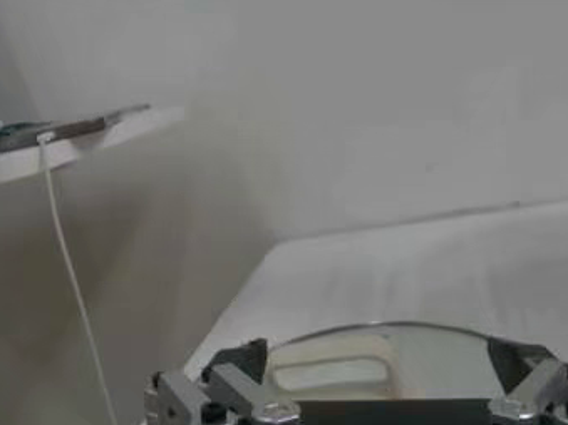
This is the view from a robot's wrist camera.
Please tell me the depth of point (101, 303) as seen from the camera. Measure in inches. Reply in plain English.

Estimated at 35.5 inches.

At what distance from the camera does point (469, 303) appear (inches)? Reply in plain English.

The depth is 18.6 inches.

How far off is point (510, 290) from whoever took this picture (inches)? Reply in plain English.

Point (510, 290) sits about 18.8 inches away.

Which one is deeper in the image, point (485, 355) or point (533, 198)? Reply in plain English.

Point (533, 198), by depth.

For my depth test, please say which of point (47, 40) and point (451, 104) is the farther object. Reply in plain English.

The more distant is point (47, 40).

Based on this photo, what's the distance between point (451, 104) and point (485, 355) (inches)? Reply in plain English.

Straight line: 14.8 inches.

